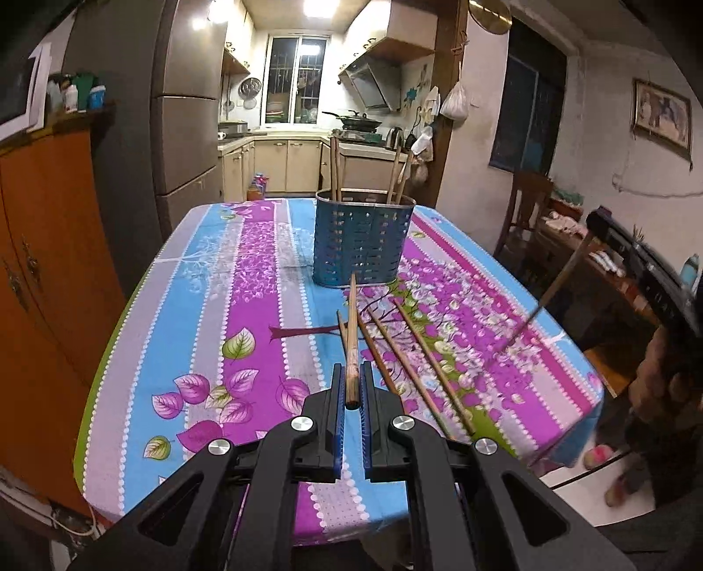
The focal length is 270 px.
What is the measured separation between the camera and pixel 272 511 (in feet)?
0.149

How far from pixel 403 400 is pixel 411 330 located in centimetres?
11.8

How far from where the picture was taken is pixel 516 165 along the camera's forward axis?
1.635 m

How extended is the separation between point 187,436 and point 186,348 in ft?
0.407

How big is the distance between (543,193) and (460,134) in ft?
2.982

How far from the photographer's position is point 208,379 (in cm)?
27.0

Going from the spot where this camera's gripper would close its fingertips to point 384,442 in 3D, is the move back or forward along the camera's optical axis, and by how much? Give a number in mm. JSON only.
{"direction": "back", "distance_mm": 56}

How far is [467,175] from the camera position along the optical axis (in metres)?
1.549

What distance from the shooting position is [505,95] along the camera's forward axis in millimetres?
1233

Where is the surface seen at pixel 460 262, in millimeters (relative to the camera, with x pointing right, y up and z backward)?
(248, 83, -571)

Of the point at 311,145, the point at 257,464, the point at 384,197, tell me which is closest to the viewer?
the point at 257,464

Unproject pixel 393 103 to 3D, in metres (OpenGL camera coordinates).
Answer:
(0.377, 1.721, -1.906)

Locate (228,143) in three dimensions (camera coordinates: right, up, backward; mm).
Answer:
(-1074, 1369, -1911)

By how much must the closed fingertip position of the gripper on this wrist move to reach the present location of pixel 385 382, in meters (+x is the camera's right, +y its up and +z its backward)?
(0.040, -0.061, -0.170)

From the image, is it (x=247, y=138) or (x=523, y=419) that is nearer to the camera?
(x=523, y=419)

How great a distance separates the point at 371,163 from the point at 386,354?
166.6 cm

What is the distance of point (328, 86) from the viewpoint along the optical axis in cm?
271.3

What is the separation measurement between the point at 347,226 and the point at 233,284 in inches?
8.09

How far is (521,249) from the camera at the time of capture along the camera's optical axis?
1.725m

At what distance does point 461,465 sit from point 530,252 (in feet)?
6.737

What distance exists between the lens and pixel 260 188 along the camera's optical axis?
258.7 centimetres

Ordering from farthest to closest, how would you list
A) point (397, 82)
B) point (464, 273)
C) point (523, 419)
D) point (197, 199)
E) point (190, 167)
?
point (397, 82), point (197, 199), point (190, 167), point (464, 273), point (523, 419)

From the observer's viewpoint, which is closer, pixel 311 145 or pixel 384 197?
pixel 384 197

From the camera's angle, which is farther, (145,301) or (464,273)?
(464,273)

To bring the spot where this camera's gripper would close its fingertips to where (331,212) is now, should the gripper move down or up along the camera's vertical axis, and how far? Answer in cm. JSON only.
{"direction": "up", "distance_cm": 15.5}

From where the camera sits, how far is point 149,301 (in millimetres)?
351

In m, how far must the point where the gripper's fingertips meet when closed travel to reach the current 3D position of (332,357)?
0.197
